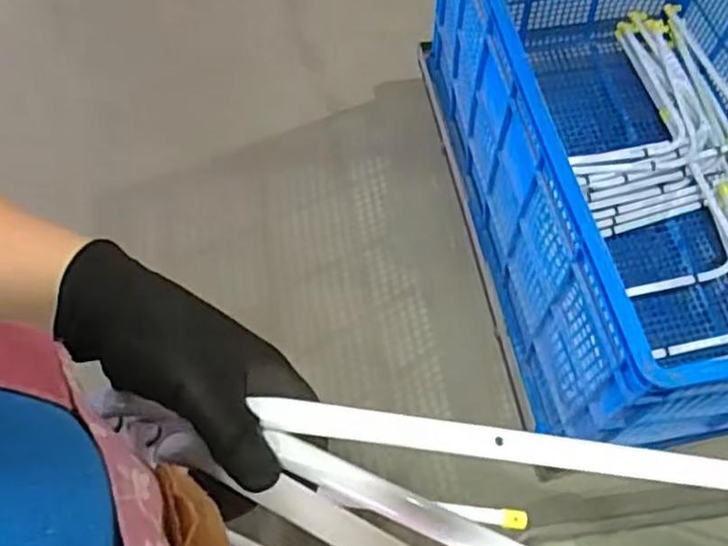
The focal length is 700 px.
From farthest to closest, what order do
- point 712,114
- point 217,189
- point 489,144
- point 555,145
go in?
1. point 217,189
2. point 712,114
3. point 489,144
4. point 555,145

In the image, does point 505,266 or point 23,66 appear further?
point 23,66

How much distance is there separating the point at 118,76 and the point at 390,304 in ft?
3.90

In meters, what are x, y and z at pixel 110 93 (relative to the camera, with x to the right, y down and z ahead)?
(-0.766, -0.552, 2.152)

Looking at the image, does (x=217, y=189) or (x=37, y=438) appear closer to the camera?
(x=37, y=438)

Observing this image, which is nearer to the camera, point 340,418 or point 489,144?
point 340,418

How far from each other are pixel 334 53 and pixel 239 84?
30.5 centimetres

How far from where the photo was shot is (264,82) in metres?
2.07

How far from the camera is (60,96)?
218.9cm

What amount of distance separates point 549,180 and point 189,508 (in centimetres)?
83.9

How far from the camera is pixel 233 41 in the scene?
2013 mm

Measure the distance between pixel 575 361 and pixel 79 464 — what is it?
3.054 feet

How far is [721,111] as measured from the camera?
147.6 cm

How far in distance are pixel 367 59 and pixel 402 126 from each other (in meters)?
0.46

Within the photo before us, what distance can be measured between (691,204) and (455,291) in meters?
0.56

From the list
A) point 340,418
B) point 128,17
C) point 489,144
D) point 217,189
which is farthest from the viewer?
point 128,17

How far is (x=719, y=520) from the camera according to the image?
48.02 inches

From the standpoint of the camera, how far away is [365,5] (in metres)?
1.97

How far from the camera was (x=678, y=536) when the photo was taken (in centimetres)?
121.1

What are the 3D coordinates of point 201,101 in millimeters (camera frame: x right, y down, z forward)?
(-487, -526, 2129)

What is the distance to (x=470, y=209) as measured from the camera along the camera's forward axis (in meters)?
1.43

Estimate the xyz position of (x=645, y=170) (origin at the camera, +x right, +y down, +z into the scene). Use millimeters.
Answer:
(600, -220, 1424)

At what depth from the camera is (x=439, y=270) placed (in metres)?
1.60
